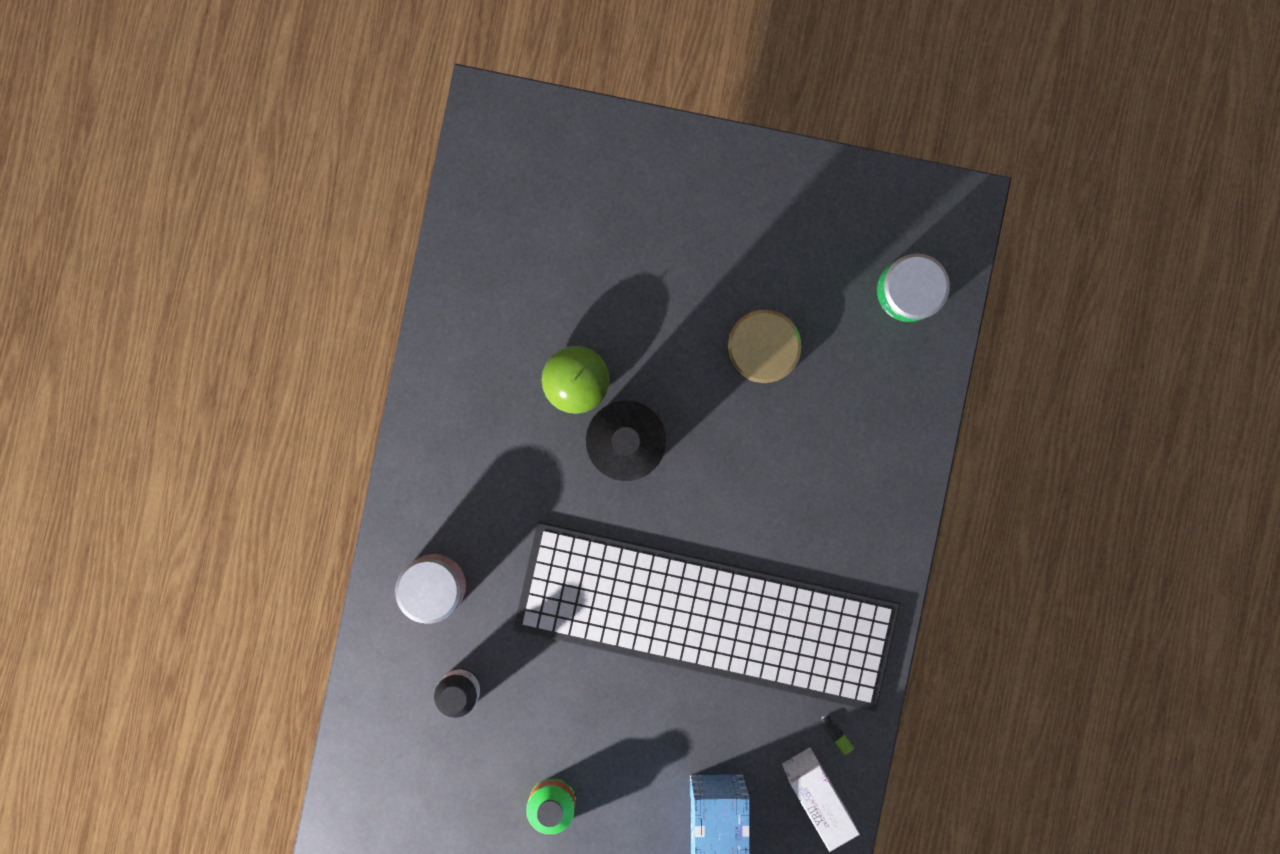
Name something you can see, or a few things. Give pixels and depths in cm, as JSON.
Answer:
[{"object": "can", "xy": [430, 588], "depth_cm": 330.2}]

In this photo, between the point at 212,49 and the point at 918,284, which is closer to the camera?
the point at 918,284

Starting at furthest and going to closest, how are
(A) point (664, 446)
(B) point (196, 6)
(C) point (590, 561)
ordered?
1. (B) point (196, 6)
2. (C) point (590, 561)
3. (A) point (664, 446)

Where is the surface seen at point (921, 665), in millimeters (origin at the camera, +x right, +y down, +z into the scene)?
(411, 348, 4263)

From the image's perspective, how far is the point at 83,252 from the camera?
4260mm

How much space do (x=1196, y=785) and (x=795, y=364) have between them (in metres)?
1.24

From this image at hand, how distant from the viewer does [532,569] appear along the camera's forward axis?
3398 mm

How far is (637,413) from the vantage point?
10.358 ft

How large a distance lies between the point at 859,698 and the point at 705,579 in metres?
0.23

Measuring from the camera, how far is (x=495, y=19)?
425.9 centimetres

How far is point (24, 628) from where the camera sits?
4.26 meters

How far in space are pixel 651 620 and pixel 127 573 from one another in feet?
3.78

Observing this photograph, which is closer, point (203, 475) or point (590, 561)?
point (590, 561)

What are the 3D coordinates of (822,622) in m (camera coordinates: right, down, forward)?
(0.213, 0.228, 3.399)

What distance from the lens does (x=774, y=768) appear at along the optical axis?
3413mm

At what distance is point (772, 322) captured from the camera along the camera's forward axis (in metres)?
3.38

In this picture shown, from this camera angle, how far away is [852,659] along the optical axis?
3396 millimetres

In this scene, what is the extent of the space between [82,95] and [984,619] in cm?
152.3
